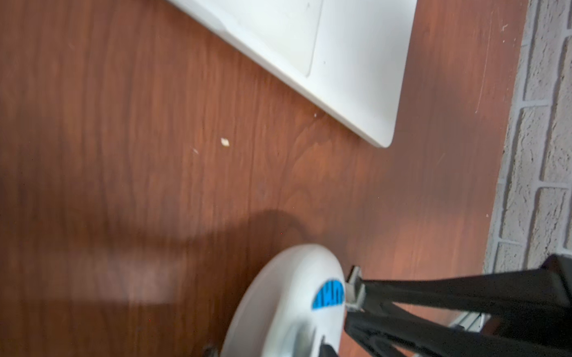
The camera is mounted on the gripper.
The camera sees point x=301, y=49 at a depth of 11.6 cm.
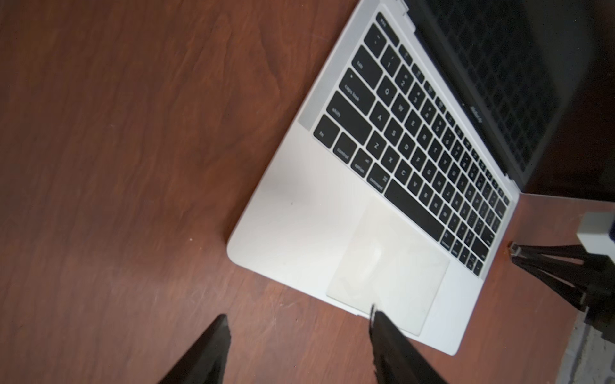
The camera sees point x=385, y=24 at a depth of 15.9 cm.
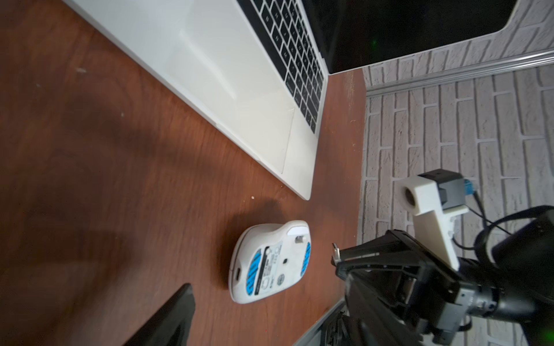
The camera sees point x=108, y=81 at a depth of 8.9 cm.
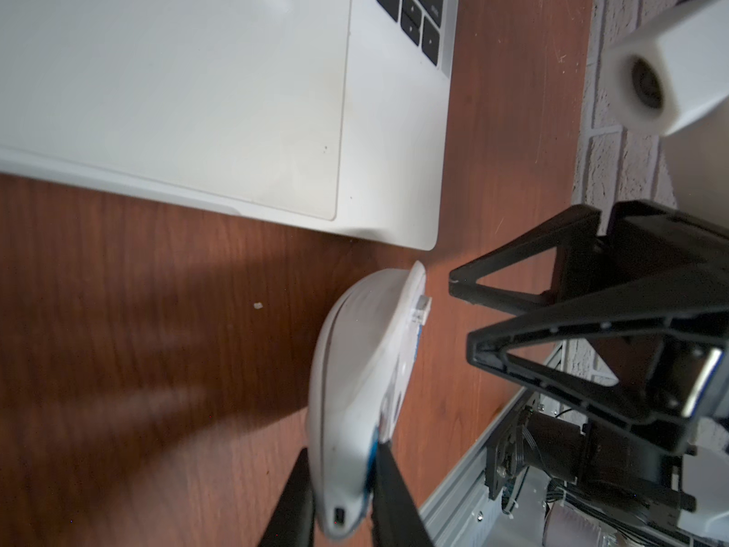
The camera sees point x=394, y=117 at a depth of 15.0 cm.
